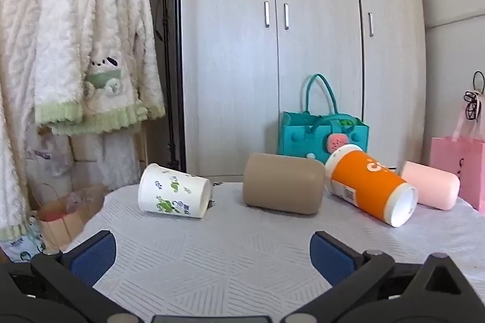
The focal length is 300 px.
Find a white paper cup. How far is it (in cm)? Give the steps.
Location: (166, 191)
Opposite edges: (168, 214), (180, 172)
Span in pixels = sqrt((180 - 168)**2 + (214 - 172)**2) = 44 px
Actual span ~ 5.7 cm
Depth = focal length * actual span / span in pixels = 300 * 5.7 / 44 = 38.9 cm
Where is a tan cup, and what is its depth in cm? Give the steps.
Location: (288, 184)
Opposite edges: (244, 179), (323, 188)
Span in pixels = sqrt((323 - 244)**2 + (188 - 179)**2) = 80 px
Actual span ~ 10.6 cm
Depth = focal length * actual span / span in pixels = 300 * 10.6 / 80 = 39.8 cm
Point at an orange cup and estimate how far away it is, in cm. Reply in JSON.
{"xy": [353, 177], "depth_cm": 39.4}
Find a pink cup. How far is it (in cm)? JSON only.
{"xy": [437, 186], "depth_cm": 36.9}
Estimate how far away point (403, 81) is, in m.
1.050
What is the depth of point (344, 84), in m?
1.053
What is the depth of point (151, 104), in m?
0.998
